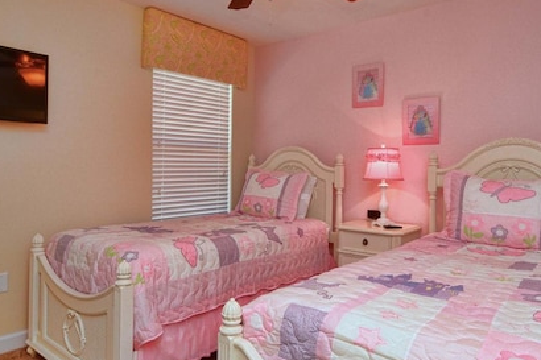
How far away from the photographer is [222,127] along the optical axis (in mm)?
3871

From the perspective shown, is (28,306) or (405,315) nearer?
(405,315)

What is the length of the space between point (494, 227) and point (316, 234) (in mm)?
1236

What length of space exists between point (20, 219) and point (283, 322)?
2102mm

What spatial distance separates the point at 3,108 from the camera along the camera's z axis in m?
2.47

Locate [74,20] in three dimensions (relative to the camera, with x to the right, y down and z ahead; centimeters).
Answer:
(-135, -111, 282)

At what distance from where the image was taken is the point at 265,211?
3229mm

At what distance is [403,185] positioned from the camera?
3.15m

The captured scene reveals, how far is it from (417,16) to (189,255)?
7.88ft

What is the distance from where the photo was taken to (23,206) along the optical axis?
2.64 meters

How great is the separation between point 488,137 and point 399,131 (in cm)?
64

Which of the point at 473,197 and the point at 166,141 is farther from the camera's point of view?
the point at 166,141

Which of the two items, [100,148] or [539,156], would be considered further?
[100,148]

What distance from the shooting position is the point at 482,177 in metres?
2.66

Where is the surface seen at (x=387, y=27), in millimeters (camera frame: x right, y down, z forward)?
(928, -1218, 3205)

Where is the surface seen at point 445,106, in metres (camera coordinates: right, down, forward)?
(1.27, -0.54, 2.94)

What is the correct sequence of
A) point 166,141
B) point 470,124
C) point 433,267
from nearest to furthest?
point 433,267, point 470,124, point 166,141

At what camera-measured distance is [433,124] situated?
2.99m

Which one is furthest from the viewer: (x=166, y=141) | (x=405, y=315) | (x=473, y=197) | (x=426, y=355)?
(x=166, y=141)

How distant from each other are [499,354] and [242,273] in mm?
1661

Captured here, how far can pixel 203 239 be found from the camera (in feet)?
7.69

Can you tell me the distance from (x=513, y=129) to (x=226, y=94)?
2.41m

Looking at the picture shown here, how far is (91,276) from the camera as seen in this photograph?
214 cm
